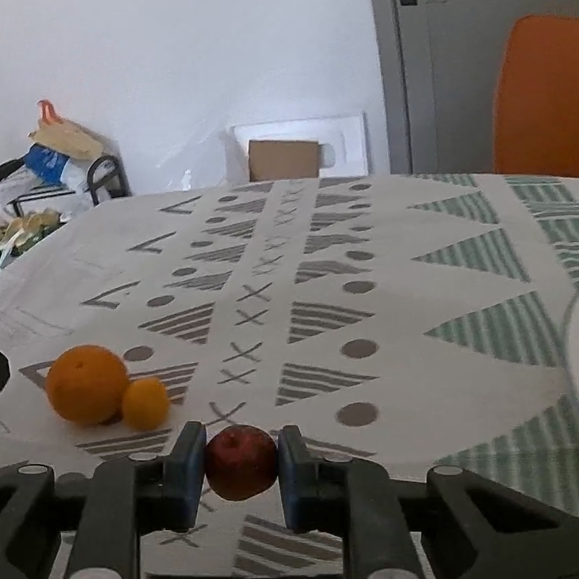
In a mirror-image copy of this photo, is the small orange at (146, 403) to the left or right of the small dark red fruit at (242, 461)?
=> right
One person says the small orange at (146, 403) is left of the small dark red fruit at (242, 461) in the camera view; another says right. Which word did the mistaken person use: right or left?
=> right
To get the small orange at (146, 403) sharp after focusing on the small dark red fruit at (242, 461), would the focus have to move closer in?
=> no
